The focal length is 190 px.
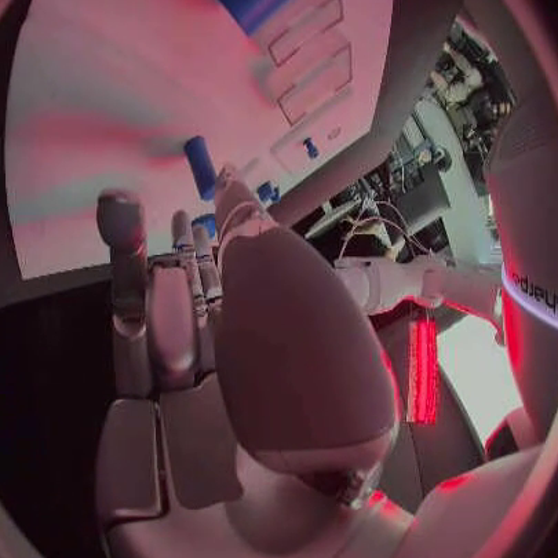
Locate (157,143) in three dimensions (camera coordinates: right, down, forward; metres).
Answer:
(-0.082, -0.074, 0.095)

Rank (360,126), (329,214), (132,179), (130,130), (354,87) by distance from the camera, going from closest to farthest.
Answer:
1. (130,130)
2. (132,179)
3. (354,87)
4. (360,126)
5. (329,214)

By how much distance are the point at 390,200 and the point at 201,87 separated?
957 mm

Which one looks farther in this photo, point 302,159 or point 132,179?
point 302,159

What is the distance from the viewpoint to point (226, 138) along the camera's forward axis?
135 mm

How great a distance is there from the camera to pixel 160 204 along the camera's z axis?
0.520 feet

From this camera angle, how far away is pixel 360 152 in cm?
36.5

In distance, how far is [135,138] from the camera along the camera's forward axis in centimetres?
7.9

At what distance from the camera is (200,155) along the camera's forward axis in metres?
0.106

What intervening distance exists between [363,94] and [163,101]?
21.4 centimetres

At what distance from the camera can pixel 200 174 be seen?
10.6 cm

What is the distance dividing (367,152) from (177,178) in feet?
1.439

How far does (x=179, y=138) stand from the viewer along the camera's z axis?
0.341 ft

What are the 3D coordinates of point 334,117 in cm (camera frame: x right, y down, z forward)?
(7.1, -15.3, 18.6)

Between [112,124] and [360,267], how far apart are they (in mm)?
449

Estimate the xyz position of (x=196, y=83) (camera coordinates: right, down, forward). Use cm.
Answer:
(-4.6, -9.2, 7.6)

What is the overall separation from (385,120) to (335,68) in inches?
10.07

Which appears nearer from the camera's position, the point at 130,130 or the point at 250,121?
the point at 130,130

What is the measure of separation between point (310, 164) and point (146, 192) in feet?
0.822

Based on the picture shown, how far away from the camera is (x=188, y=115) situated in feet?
0.301

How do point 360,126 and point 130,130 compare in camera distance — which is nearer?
point 130,130

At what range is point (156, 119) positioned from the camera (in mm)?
79

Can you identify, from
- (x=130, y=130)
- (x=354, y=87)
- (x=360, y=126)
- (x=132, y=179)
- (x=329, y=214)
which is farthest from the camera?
(x=329, y=214)
